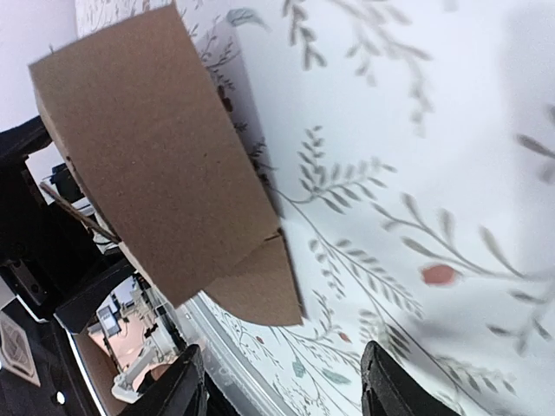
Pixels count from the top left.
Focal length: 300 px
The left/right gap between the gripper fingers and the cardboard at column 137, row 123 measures 41 millimetres to the left.
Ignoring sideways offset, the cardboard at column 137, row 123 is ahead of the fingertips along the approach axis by 15 millimetres.
